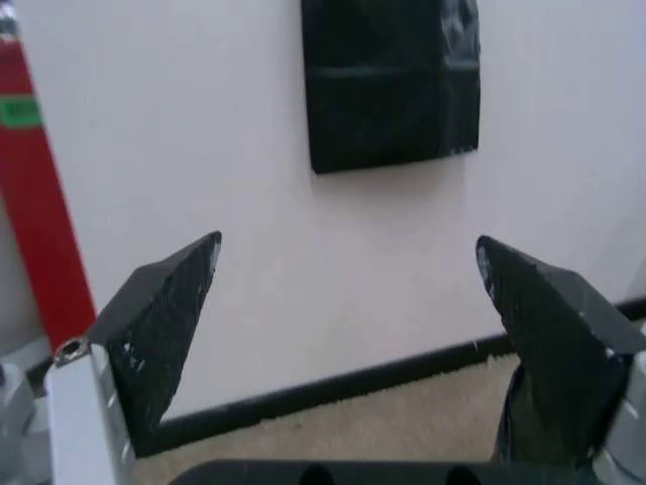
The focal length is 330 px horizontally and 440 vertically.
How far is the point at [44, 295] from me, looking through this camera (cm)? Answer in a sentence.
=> The distance from the camera to the point at [44, 295] is 66.9 centimeters.
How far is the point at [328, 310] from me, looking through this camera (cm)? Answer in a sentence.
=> The distance from the camera to the point at [328, 310] is 68.1 centimeters.
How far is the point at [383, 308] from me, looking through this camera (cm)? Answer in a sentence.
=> The distance from the camera to the point at [383, 308] is 71.2 centimeters.
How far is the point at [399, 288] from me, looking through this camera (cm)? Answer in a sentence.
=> The distance from the camera to the point at [399, 288] is 70.6 centimeters.
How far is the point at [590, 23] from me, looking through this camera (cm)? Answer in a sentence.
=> The distance from the camera to the point at [590, 23] is 62.2 centimeters.
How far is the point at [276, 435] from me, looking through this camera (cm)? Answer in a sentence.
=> The distance from the camera to the point at [276, 435] is 68.3 centimeters.
